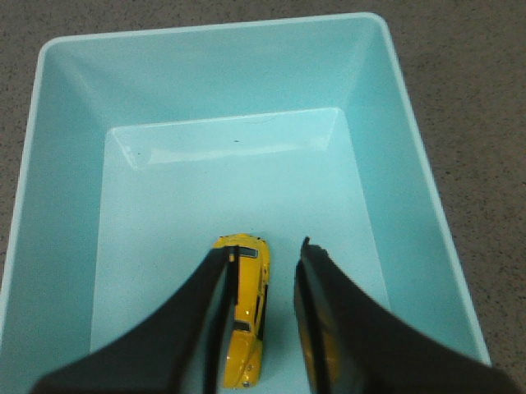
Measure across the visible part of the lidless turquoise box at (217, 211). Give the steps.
Actual span ≈ 24.1 cm
Edges: (11, 228), (436, 194)
Span in the image = sqrt((436 - 11)^2 + (228 - 194)^2) = 426 px
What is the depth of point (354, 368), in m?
0.063
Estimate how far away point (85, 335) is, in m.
0.282
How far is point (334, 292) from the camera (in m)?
0.088
